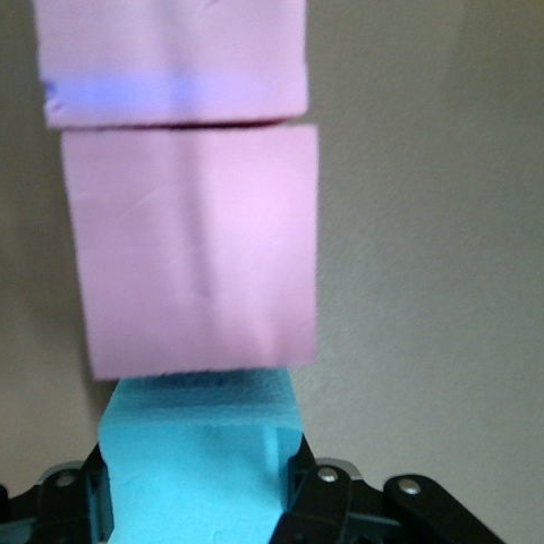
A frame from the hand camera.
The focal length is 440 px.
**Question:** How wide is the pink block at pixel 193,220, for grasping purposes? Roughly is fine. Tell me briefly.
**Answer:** Around 57 millimetres across.

